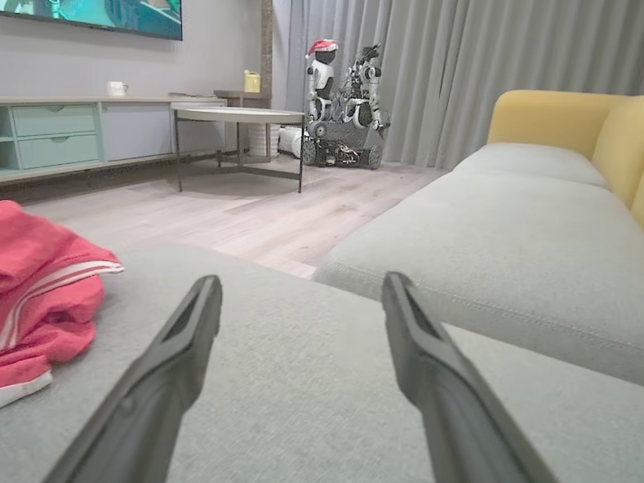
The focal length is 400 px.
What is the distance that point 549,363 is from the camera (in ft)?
1.217

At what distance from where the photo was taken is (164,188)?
7.761ft

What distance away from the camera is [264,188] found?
2.536m

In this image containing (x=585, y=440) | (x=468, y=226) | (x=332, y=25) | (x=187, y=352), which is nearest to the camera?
(x=187, y=352)

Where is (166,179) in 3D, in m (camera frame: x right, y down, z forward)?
(-0.998, -0.394, 2.529)

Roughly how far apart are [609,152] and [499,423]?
7.106 feet

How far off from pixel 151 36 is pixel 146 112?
535 mm

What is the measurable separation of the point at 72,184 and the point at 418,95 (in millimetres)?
2834

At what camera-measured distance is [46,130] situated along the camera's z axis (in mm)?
1874

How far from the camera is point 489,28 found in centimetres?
325.8

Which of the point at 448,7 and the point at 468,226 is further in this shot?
the point at 448,7

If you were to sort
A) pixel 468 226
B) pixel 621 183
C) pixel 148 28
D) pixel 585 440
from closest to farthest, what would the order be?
1. pixel 585 440
2. pixel 468 226
3. pixel 621 183
4. pixel 148 28

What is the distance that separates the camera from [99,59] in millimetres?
2293

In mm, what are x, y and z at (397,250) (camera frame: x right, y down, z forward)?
(121, 14, 662)

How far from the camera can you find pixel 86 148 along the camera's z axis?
2.071 m

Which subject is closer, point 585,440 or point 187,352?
point 187,352

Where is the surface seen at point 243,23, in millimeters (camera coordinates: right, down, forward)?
(-660, -1832, 3383)

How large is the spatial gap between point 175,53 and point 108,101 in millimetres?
908

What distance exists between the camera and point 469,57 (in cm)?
337.0

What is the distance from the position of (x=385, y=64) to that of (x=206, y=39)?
1.578m

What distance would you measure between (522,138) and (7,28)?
288.6 centimetres

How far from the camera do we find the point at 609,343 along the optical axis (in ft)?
1.626

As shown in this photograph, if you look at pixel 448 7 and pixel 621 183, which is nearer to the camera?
pixel 621 183
